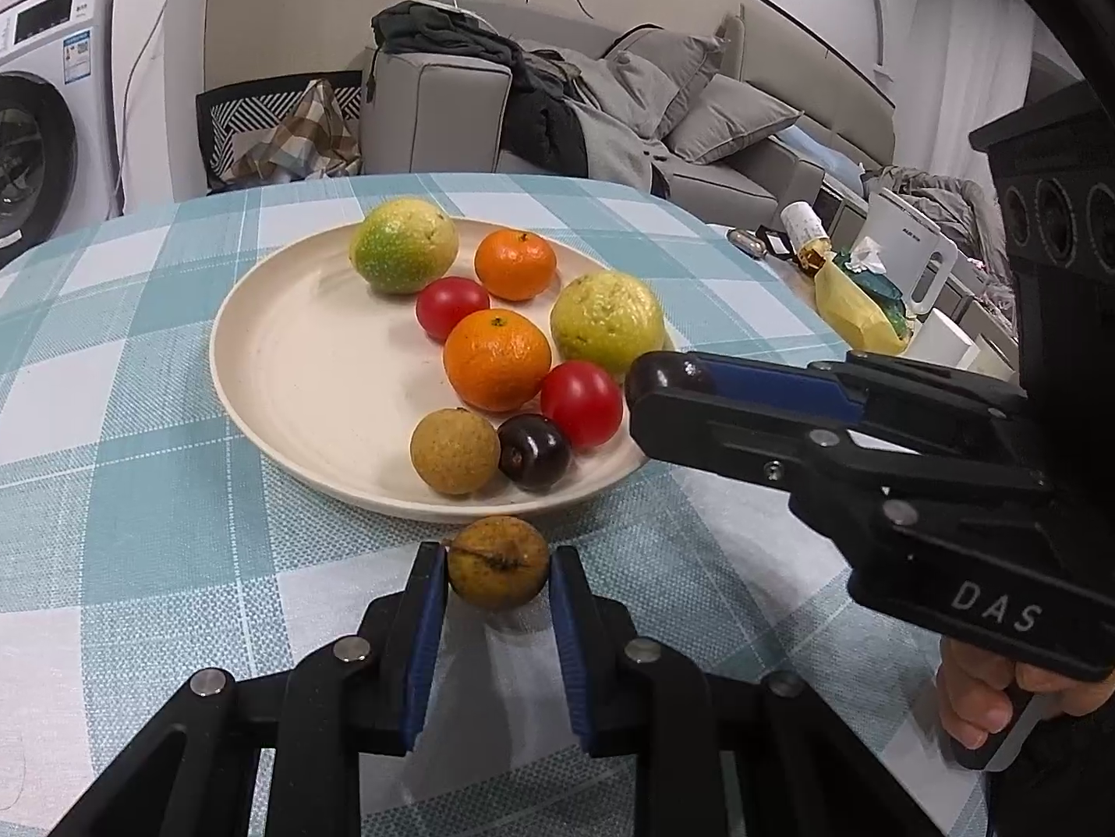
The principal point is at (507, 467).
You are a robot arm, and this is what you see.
(1) Tell me the coordinates of the brown longan in the camera's frame of reference, where the axes are x right, y down, z forward, in cm.
Solution: (-1.2, 0.6, 14.0)
(2) Determine the vector, in cm, from the camera's origin to the dark plum, with components along x right, y down, z forward.
Solution: (1.1, 0.6, 15.2)
